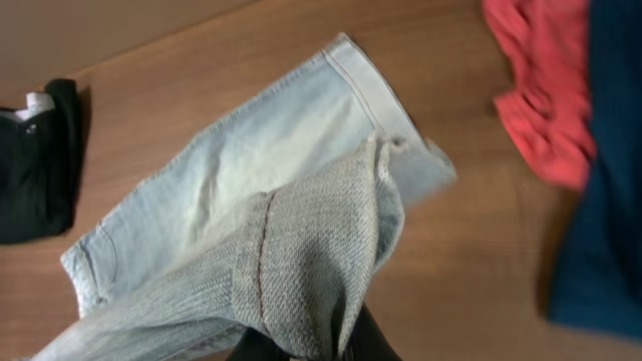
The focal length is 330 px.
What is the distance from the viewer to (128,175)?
1.638ft

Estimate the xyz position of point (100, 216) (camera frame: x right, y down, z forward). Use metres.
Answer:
(-0.340, 0.057, 0.505)

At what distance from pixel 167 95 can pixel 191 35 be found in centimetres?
10.5

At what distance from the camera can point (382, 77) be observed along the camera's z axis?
37.0 centimetres

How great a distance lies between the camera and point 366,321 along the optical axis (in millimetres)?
69

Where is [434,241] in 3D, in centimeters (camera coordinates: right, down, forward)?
(11.1, 5.9, 30.9)

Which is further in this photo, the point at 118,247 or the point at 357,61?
the point at 118,247

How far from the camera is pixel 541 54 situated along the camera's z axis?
0.296 meters

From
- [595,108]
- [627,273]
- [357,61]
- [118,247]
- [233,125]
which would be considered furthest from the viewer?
[118,247]

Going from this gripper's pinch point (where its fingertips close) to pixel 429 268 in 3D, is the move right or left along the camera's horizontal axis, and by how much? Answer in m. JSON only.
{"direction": "right", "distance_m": 0.105}

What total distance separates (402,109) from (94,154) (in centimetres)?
50.9

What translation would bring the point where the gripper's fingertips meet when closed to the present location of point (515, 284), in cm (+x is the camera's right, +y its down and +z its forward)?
(16.9, 5.5, 18.1)

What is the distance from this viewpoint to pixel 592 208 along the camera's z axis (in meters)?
0.263

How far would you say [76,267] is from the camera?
0.498 meters

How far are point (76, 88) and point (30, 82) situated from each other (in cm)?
14.1

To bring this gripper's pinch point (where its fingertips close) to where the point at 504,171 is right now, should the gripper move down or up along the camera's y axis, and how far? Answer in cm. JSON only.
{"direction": "up", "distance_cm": 4.2}

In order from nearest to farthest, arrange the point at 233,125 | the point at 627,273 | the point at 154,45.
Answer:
the point at 627,273, the point at 233,125, the point at 154,45

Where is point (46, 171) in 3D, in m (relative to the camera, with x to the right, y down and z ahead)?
(-0.439, -0.012, 0.520)

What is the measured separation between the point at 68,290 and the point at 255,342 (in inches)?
23.18

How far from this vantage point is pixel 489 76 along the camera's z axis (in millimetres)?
325

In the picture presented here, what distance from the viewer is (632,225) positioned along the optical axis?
0.249m

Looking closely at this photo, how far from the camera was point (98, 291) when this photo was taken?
468 mm

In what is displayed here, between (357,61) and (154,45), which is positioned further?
(154,45)

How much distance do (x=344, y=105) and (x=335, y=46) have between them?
3.27 inches

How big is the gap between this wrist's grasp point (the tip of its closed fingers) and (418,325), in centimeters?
24.4

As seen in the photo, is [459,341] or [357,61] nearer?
[459,341]

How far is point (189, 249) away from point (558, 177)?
0.412m
